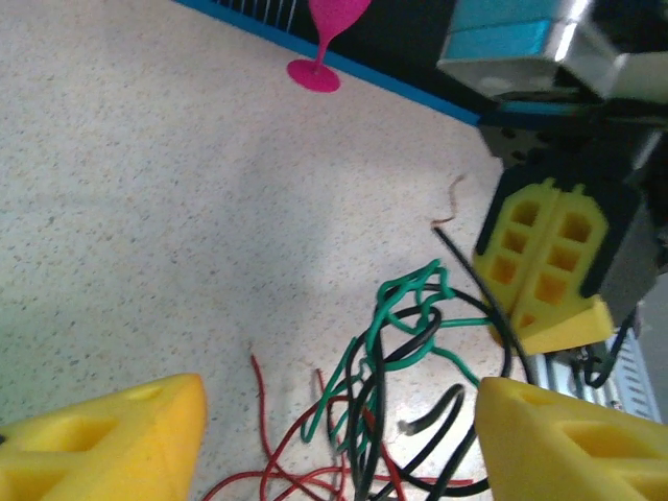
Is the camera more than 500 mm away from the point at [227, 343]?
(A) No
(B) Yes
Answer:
A
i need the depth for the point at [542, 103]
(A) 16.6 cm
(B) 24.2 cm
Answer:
A
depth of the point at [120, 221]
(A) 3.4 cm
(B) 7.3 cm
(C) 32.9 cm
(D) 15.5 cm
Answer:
C
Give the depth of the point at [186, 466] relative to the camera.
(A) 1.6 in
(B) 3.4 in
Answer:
B
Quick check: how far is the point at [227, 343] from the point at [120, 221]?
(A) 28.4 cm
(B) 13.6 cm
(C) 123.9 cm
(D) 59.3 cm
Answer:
B
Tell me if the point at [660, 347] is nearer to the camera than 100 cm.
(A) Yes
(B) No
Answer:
A
